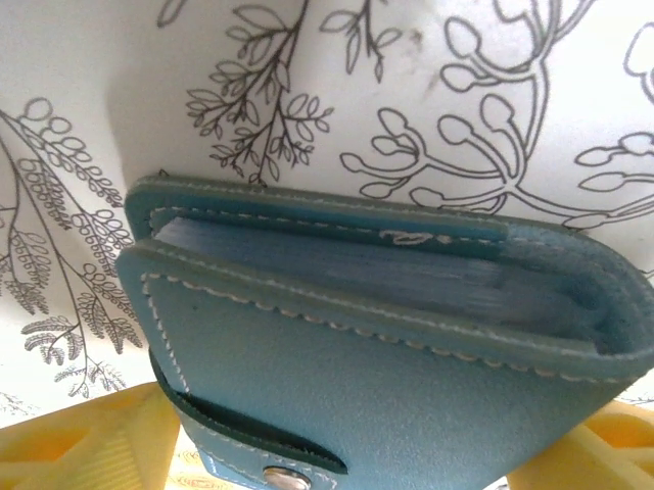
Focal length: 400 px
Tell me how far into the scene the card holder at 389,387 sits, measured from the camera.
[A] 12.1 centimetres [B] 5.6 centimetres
B
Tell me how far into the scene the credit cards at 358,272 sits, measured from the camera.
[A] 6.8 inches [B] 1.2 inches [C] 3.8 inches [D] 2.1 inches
D
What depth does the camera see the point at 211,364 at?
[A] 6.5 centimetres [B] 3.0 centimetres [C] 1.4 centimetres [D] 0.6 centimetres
A
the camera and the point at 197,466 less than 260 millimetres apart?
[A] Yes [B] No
A
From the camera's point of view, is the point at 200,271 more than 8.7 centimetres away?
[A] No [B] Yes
A
